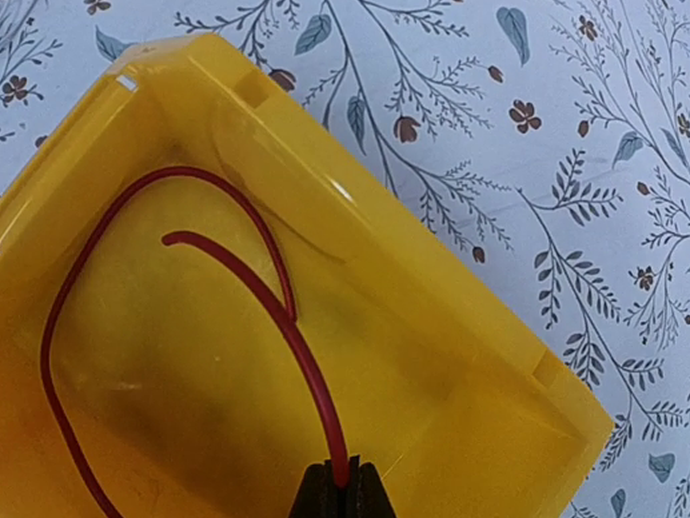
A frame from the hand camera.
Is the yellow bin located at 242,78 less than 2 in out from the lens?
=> nope
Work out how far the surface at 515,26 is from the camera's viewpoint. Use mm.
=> 191 mm
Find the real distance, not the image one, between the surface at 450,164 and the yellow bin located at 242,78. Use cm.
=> 11.3 cm
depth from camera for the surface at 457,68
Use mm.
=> 182 mm
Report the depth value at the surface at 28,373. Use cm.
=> 12.8 cm
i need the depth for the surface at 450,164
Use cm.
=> 17.9 cm
